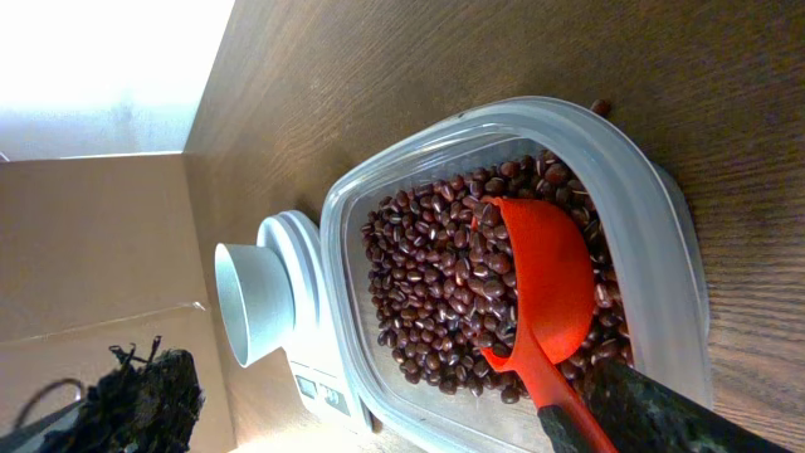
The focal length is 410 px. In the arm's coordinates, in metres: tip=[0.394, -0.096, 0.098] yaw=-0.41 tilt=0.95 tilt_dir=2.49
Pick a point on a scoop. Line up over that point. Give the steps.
Scoop: at (551, 257)
Where the gripper would land: (629, 276)
Error right in the picture ≈ 0.001 m
Error up in the picture ≈ 0.018 m
Picture right, in the arm's axes = (cos(yaw), sin(yaw)) = (cos(-0.41), sin(-0.41)) = (0.917, -0.399)
Picture up, in the arm's axes = (-sin(yaw), cos(yaw)) = (0.399, 0.917)
Move = error right × picture right + error up × picture up = 0.001 × (0.917, -0.399) + 0.018 × (0.399, 0.917) = (0.008, 0.016) m
Goal = tip + move = (0.394, -0.096) + (0.008, 0.016) = (0.402, -0.080) m
Distance to move = √(0.008² + 0.016²) = 0.018 m
Lined up before moving (within 0.02 m)? 0.018 < 0.02, so yes
